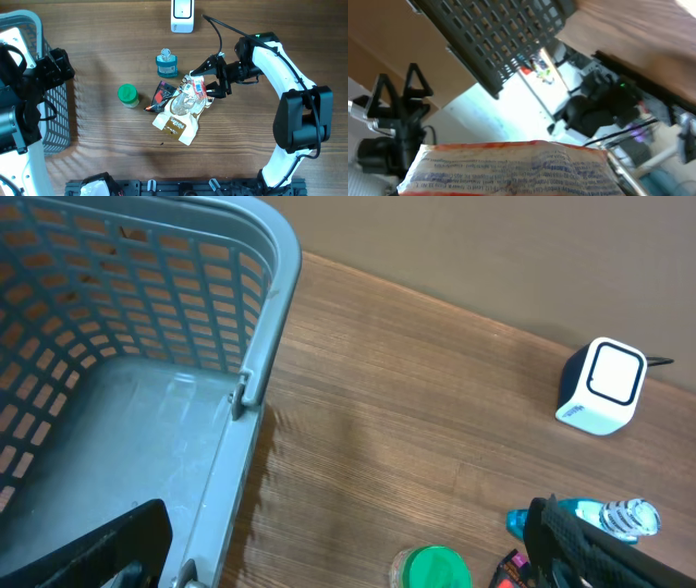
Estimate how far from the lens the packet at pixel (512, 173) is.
Roughly 3 inches
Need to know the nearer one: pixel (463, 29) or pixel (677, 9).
Pixel (677, 9)
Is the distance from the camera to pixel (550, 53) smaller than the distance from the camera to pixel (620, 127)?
No
